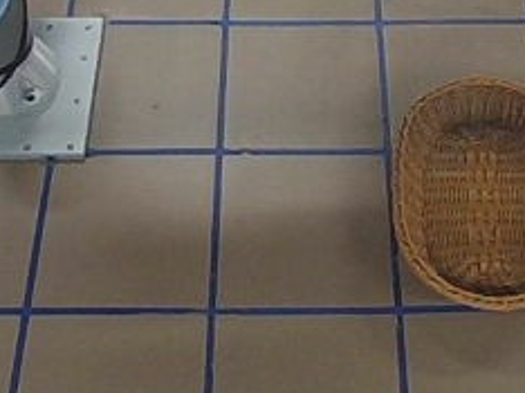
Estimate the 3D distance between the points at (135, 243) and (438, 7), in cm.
60.3
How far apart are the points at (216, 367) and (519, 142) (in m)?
0.521
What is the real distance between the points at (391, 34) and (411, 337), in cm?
49.1
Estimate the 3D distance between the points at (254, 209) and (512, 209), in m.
0.348
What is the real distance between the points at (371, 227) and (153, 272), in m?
0.296
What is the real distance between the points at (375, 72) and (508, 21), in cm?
23.3
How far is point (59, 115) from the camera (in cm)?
120.0
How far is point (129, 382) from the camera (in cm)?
102.0
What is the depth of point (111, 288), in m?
1.081
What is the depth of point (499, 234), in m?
1.092
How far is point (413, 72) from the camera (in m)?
1.252
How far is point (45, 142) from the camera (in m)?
1.177
